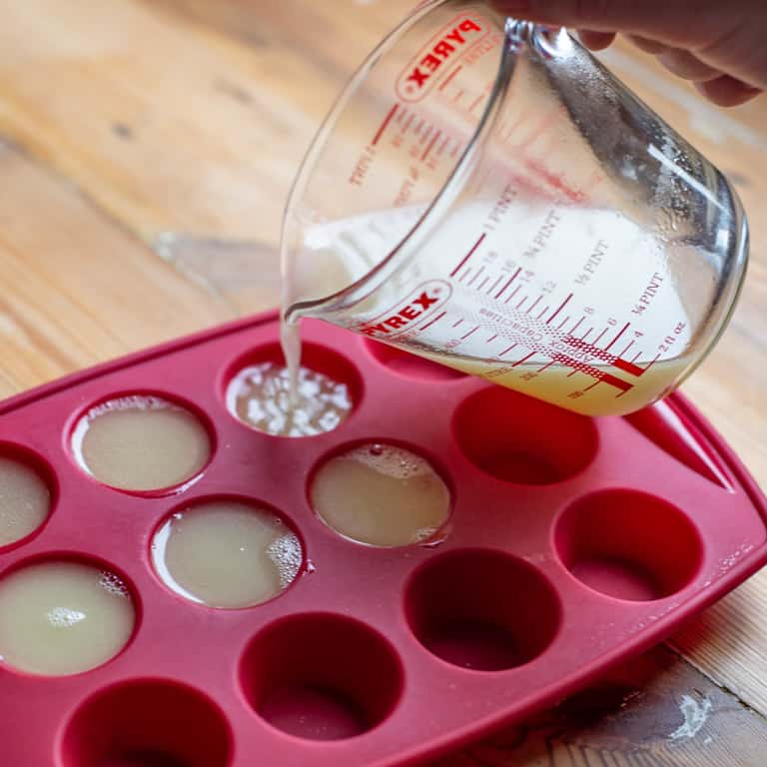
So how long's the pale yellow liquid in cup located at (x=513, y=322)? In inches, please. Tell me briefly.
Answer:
close to 4.5in
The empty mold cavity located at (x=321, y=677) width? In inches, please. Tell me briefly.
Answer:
Just about 1.7in.
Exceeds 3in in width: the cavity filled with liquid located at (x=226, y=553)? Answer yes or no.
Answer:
No
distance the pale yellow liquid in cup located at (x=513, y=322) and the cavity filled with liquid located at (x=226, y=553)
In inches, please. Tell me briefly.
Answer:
I get 4.3in.
